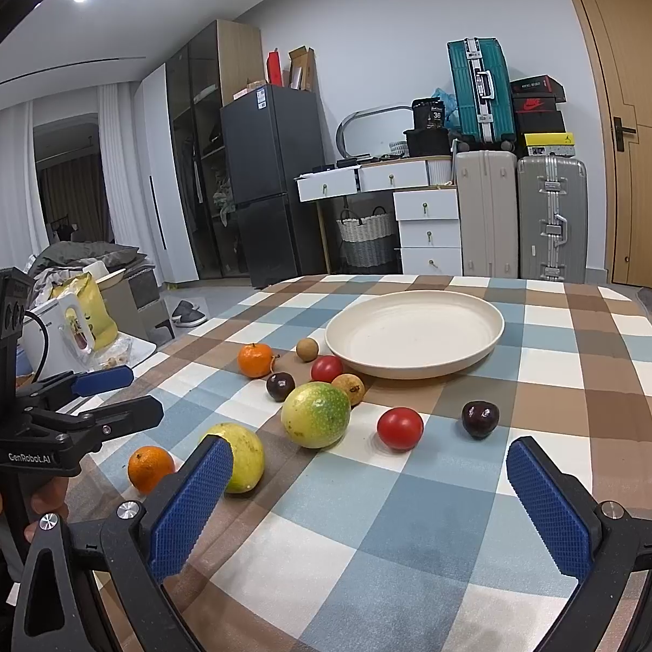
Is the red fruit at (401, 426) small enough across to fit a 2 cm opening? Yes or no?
No.

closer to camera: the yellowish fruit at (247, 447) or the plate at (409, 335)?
yellowish fruit

